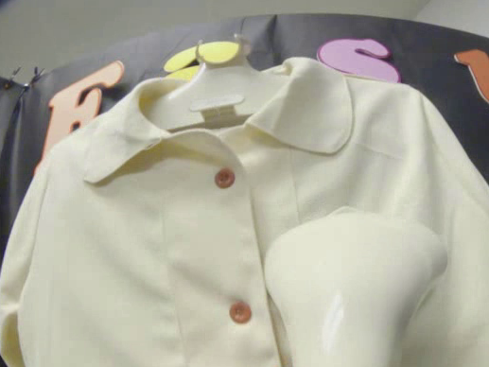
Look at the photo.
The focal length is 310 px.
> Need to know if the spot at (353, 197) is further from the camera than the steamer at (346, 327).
yes
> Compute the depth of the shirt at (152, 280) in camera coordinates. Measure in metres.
0.179
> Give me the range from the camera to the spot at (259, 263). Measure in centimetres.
17.3
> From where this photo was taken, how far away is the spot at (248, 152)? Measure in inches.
8.3
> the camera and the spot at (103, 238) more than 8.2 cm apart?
yes
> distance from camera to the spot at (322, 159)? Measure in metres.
0.206
